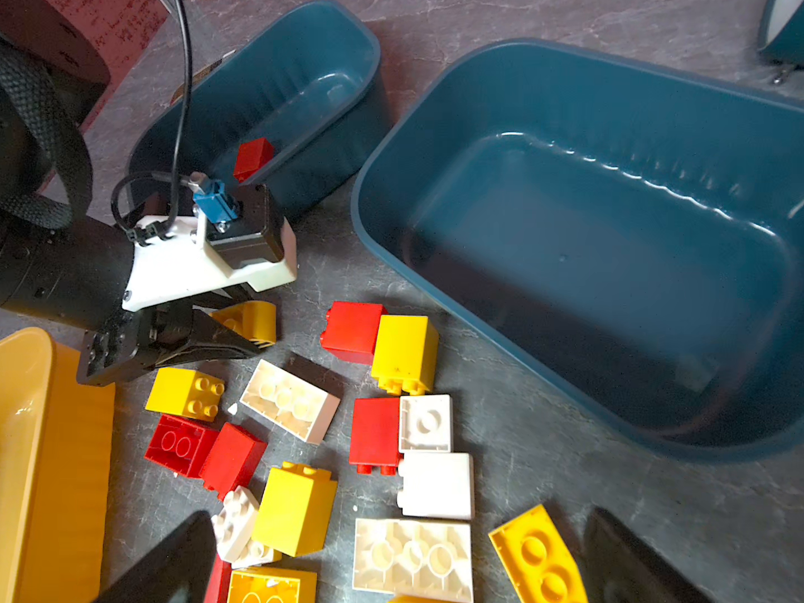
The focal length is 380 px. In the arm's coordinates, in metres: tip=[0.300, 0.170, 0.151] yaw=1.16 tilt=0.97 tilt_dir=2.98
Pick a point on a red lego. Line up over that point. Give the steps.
Red lego: pixel (351, 331)
Spot straight below the gripper: (466, 524)
Error right in the image: about -0.063 m
Error up in the image: about 0.107 m
Image right, in the arm's axes = (cos(yaw), sin(yaw)) = (cos(1.16), sin(1.16)) = (0.399, 0.917)
Image up, in the arm's axes = (-sin(yaw), cos(yaw)) = (-0.917, 0.399)
Move = error right * image right + error up * image up = -0.063 * (0.399, 0.917) + 0.107 * (-0.917, 0.399) = (-0.123, -0.015) m
Target = tip + move = (0.300, 0.170) + (-0.123, -0.015) = (0.177, 0.155) m
Distance to move = sqrt((-0.123)^2 + (-0.015)^2) = 0.124 m
Lined up before moving (within 0.02 m)? 0.124 >= 0.02, so no
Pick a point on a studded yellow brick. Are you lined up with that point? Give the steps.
Studded yellow brick: pixel (184, 394)
Spot straight below the gripper: (466, 524)
Error right in the image: about -0.199 m
Error up in the image: about 0.083 m
Image right, in the arm's axes = (cos(yaw), sin(yaw)) = (cos(1.16), sin(1.16)) = (0.399, 0.917)
Image up, in the arm's axes = (-sin(yaw), cos(yaw)) = (-0.917, 0.399)
Move = error right * image right + error up * image up = -0.199 * (0.399, 0.917) + 0.083 * (-0.917, 0.399) = (-0.156, -0.149) m
Target = tip + move = (0.300, 0.170) + (-0.156, -0.149) = (0.144, 0.021) m
Distance to move = sqrt((-0.156)^2 + (-0.149)^2) = 0.216 m
Lined up (within 0.02 m)? 0.216 >= 0.02, so no
